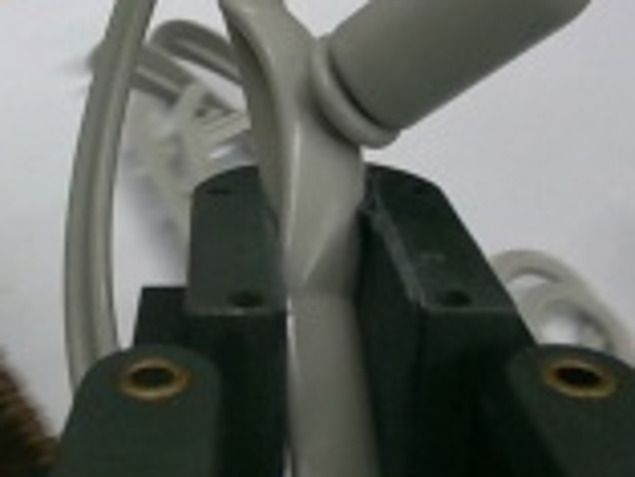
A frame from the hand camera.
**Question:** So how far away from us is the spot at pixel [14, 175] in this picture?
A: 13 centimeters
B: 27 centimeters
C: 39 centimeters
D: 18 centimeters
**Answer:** C: 39 centimeters

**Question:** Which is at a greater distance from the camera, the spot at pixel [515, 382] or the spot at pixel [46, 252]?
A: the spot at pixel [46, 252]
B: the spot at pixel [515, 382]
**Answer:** A: the spot at pixel [46, 252]

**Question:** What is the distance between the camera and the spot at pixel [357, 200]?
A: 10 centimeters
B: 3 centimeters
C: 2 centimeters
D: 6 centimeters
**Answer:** A: 10 centimeters

